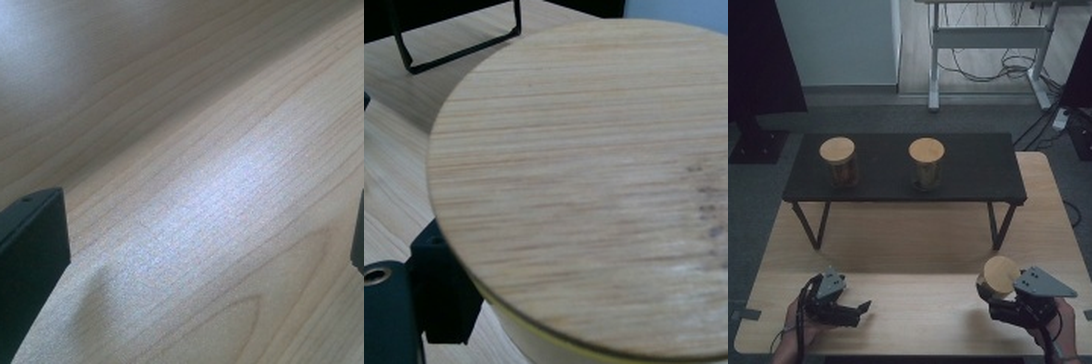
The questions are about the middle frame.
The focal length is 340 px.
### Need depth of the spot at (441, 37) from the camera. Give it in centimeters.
approximately 55.3 cm

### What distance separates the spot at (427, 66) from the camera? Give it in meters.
approximately 0.473 m

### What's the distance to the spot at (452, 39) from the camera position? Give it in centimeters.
approximately 54.9 cm

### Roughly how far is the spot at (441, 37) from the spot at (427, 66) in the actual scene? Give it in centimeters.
approximately 10.8 cm

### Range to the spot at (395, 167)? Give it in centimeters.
approximately 33.4 cm

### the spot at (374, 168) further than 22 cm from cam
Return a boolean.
true

